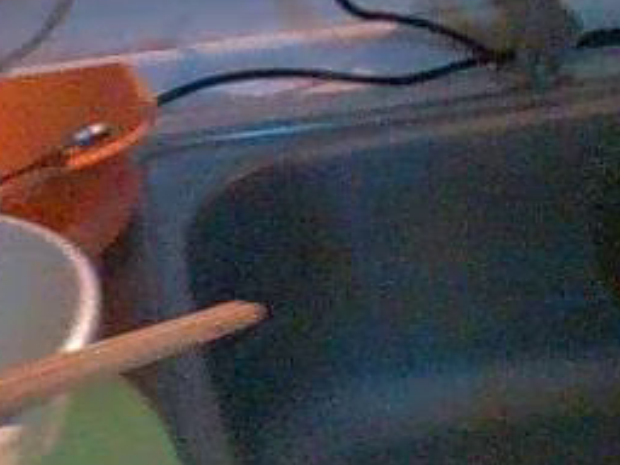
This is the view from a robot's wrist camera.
Estimate the real-world distance between pixel x=207, y=6 and the wooden stick at pixel x=110, y=357. I need it in cm. No need to be exact. Tell me briefly. The straight-line distance between pixel x=207, y=6 and the wooden stick at pixel x=110, y=357 is 42 cm.
Estimate depth: pixel x=446, y=456. I need it in cm. No need to be exact. Tell me briefly. From where the picture was taken, pixel x=446, y=456 is about 55 cm away.
Is the wooden stick at pixel x=110, y=357 less than 40 cm away from where the picture was taken? yes
What depth would a depth sensor at the camera report for pixel x=437, y=369 in cm? No need to be exact. Tell me briefly. Pixel x=437, y=369 sits 57 cm from the camera.
